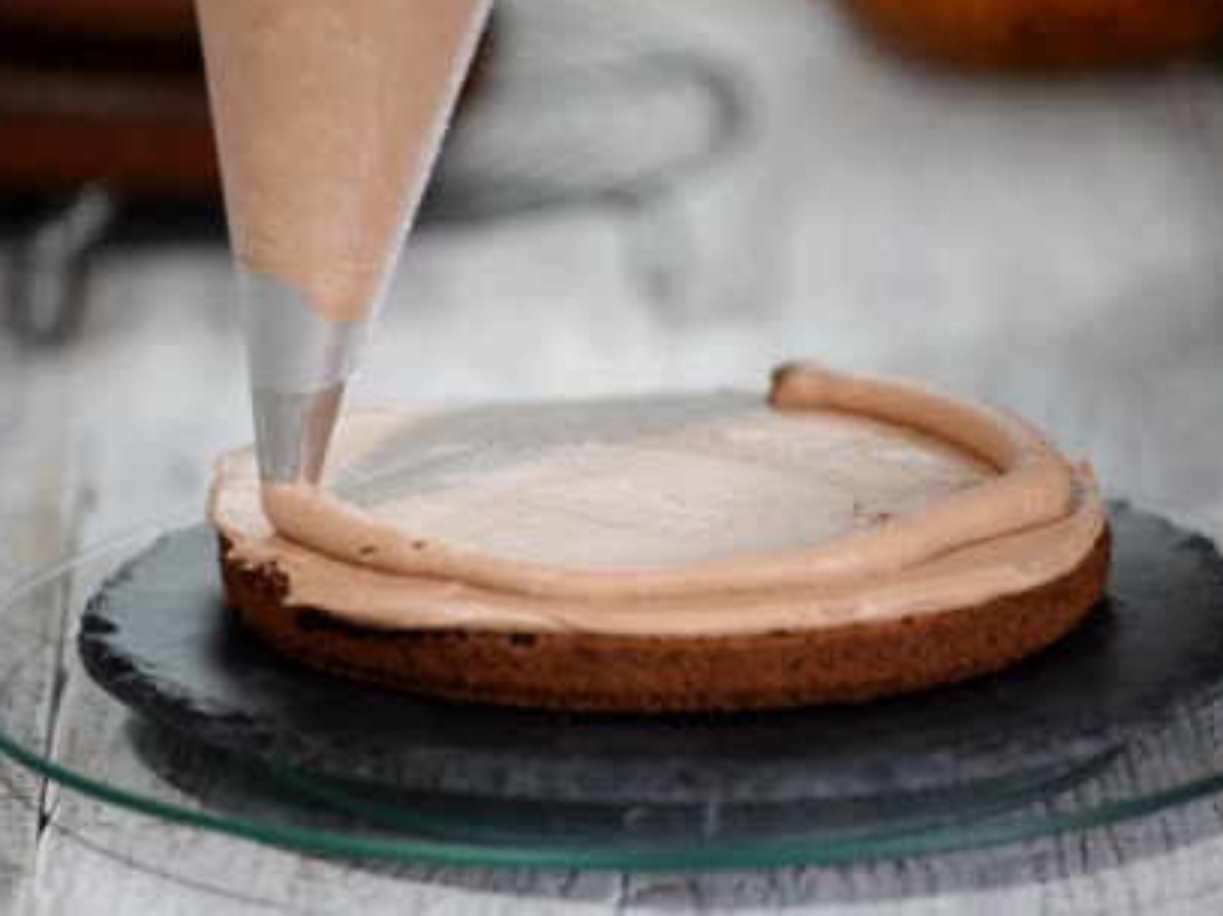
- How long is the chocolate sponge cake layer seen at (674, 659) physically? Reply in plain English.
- 173 mm.
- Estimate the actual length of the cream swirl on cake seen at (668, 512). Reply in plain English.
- 194 mm end to end.
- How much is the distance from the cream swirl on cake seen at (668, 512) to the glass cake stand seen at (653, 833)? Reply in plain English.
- 93 mm
